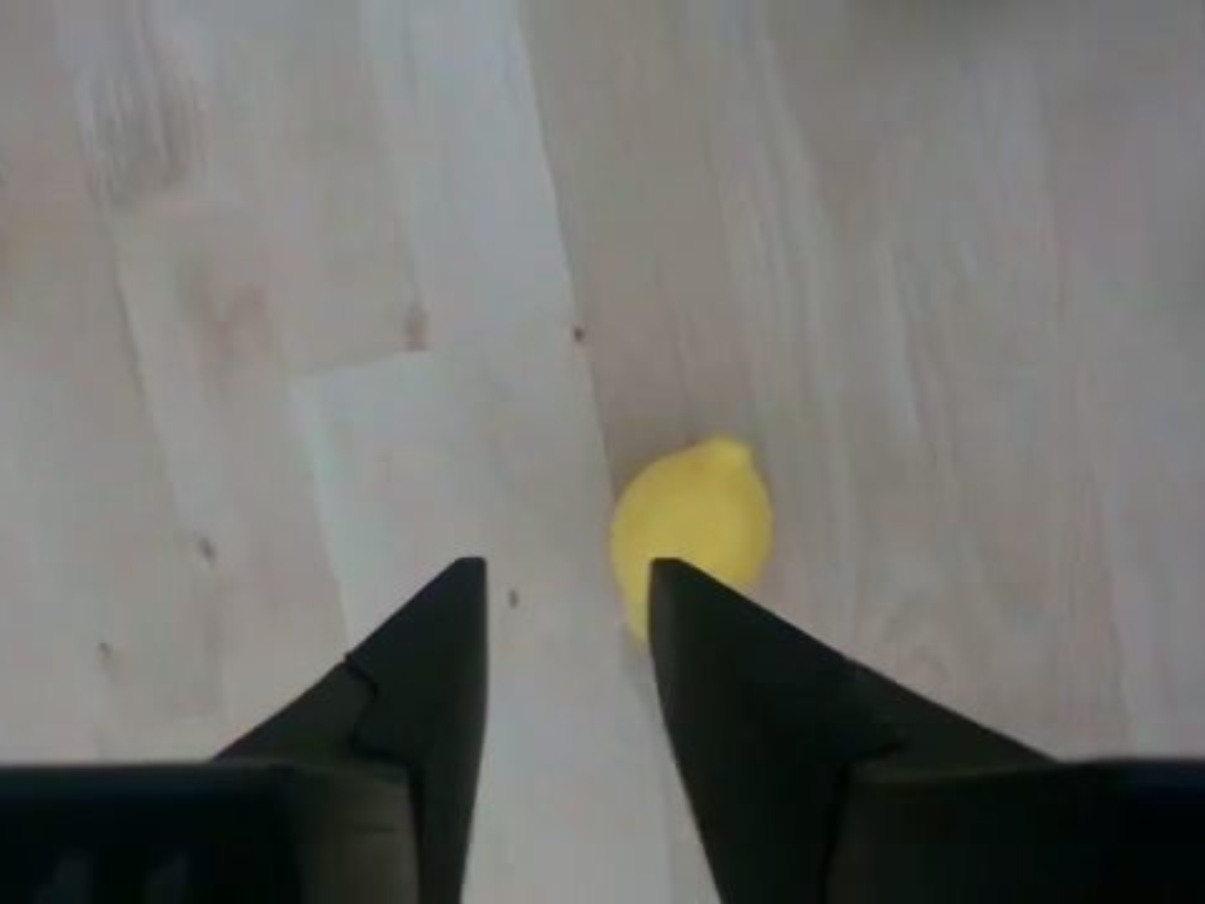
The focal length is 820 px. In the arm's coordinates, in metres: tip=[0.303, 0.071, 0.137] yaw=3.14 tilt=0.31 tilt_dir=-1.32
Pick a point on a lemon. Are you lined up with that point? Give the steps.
Lemon: pixel (689, 523)
Where the gripper would land: (573, 499)
Error right in the picture ≈ 0.030 m
Error up in the picture ≈ -0.003 m
Picture right, in the arm's axes = (cos(yaw), sin(yaw)) = (cos(3.14), sin(3.14)) = (-1.000, 0.002)
Picture up, in the arm's axes = (-sin(yaw), cos(yaw)) = (-0.002, -1.000)
Move = error right × picture right + error up × picture up = 0.030 × (-1.000, 0.002) + (-0.003) × (-0.002, -1.000) = (-0.030, 0.003) m
Goal = tip + move = (0.303, 0.071) + (-0.030, 0.003) = (0.273, 0.074) m
Distance to move = √((-0.030)² + 0.003²) = 0.030 m
Lined up (within 0.02 m)? 0.030 ≥ 0.02, so no
